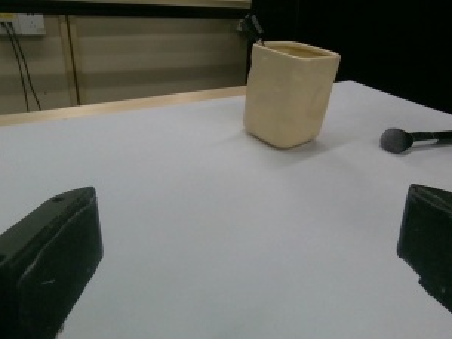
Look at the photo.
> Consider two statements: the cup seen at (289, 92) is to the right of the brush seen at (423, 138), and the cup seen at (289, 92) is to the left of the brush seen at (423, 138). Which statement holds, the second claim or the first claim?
The second claim.
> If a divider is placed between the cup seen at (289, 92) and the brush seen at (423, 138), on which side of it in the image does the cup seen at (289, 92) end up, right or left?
Left.
